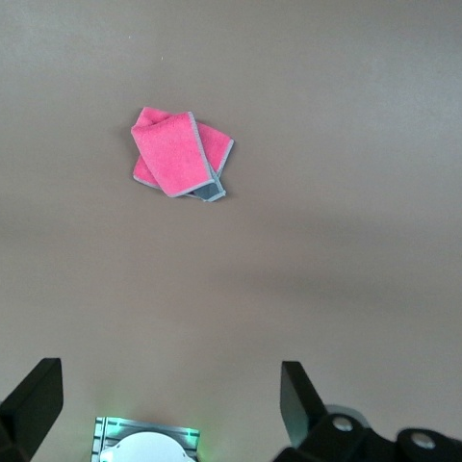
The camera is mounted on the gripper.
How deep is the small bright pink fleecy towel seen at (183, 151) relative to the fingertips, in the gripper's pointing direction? ~353 mm
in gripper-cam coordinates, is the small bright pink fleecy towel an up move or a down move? up
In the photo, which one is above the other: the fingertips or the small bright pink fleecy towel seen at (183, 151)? the small bright pink fleecy towel seen at (183, 151)
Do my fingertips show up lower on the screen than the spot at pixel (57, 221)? yes
